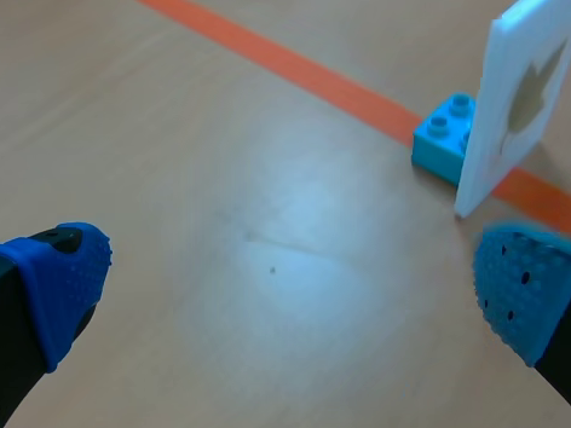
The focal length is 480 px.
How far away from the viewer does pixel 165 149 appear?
252mm

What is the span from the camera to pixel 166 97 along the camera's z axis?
0.28 meters

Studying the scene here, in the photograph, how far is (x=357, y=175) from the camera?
0.749 ft

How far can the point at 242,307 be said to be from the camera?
0.648 ft

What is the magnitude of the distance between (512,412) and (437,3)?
9.18 inches

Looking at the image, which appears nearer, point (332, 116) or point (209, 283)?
point (209, 283)

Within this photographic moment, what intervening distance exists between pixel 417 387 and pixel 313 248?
0.07 metres

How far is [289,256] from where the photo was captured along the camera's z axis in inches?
8.20

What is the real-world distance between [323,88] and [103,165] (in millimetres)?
126

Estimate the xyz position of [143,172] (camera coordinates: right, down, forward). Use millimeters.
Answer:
(-74, -22, 245)

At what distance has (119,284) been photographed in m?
0.21

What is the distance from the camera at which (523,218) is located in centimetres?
20.6

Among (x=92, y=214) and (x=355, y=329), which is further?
(x=92, y=214)

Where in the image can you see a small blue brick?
(444, 137)

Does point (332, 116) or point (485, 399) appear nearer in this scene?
point (485, 399)

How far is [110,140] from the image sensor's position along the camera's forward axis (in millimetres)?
261

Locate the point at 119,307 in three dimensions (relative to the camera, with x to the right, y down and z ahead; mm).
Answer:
(-73, 41, 203)

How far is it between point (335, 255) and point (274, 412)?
69 mm
